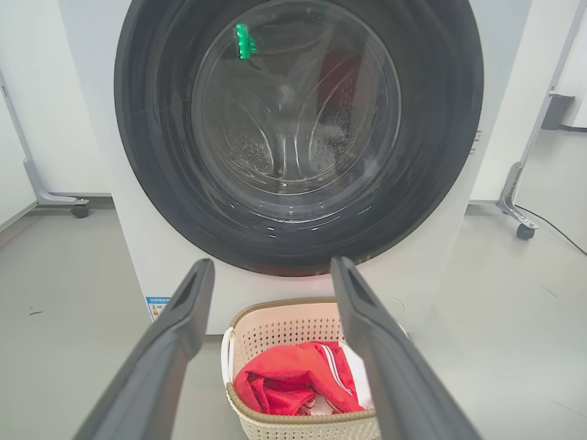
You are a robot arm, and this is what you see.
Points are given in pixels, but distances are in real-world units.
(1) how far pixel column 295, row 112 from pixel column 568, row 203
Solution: Approximately 148.8 centimeters.
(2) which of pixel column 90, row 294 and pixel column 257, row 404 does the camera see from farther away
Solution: That's pixel column 90, row 294.
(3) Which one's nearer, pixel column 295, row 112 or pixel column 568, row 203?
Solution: Pixel column 295, row 112, by the look of it.
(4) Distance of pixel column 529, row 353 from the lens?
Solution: I'd estimate 65.1 centimeters.
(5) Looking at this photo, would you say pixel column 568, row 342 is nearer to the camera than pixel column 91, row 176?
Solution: yes
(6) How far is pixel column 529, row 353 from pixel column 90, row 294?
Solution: Best guess: 100.7 centimeters.
